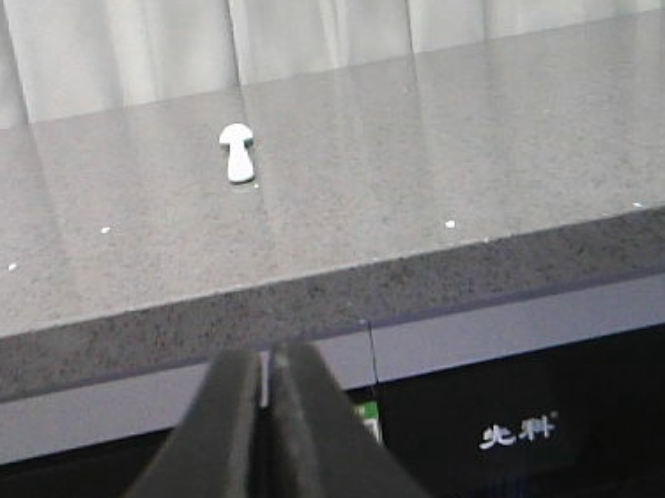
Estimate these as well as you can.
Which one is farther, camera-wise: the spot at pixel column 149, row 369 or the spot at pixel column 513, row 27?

spot at pixel column 513, row 27

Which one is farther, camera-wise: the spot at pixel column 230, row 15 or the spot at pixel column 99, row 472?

spot at pixel column 230, row 15

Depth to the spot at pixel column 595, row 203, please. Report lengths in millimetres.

563

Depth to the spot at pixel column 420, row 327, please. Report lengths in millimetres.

554

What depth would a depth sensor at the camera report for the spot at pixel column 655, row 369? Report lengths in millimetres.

600

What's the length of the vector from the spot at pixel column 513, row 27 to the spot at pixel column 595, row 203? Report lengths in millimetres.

653

